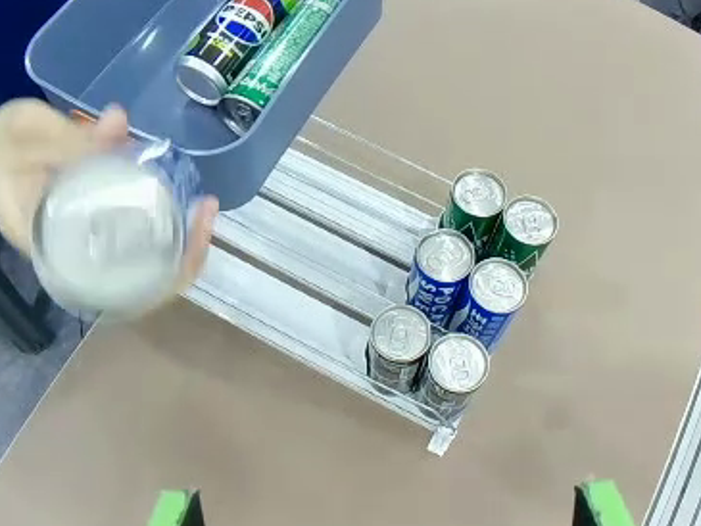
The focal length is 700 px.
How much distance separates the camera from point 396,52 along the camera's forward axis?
87.6 centimetres

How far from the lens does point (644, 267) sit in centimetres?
75.1

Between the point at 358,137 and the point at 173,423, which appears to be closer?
the point at 173,423

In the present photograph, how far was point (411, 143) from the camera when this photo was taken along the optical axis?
812 millimetres

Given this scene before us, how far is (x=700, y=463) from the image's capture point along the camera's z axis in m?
0.78

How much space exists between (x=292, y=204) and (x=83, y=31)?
1.083ft

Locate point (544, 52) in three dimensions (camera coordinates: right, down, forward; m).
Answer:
(0.261, -0.288, 0.889)

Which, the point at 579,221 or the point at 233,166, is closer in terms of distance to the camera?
the point at 233,166

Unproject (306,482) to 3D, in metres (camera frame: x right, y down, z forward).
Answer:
(-0.044, 0.210, 0.641)

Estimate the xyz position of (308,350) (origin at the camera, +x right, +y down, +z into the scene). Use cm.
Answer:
(-4.3, 8.8, 69.4)

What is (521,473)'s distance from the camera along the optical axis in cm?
64.9

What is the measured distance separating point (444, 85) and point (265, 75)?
0.40 meters

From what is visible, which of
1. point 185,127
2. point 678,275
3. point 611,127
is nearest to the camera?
point 185,127

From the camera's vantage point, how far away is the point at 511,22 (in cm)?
91.3

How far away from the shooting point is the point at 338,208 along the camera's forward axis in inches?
30.13

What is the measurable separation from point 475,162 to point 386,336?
313 mm

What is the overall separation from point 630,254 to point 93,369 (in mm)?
611

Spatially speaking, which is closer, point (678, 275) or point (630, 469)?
point (630, 469)

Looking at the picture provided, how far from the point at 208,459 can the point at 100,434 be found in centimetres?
11.5

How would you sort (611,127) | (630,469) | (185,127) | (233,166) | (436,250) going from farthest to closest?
(611,127) > (630,469) > (436,250) > (185,127) > (233,166)

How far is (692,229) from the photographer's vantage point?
2.548 ft

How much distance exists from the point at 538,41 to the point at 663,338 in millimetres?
443

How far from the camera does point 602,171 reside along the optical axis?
0.81 meters
